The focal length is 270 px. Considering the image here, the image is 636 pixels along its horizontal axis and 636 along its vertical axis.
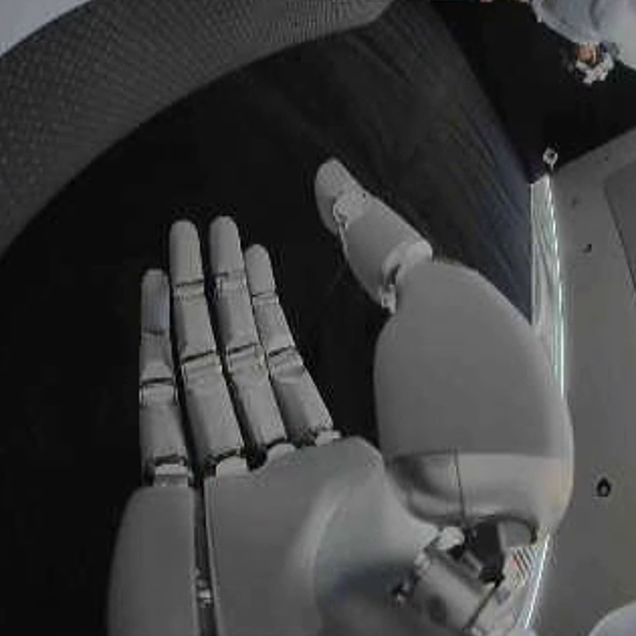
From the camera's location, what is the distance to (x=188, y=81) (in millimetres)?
255

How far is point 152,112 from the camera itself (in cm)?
24.3

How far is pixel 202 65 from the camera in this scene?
252mm

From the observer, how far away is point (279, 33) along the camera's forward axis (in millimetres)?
322
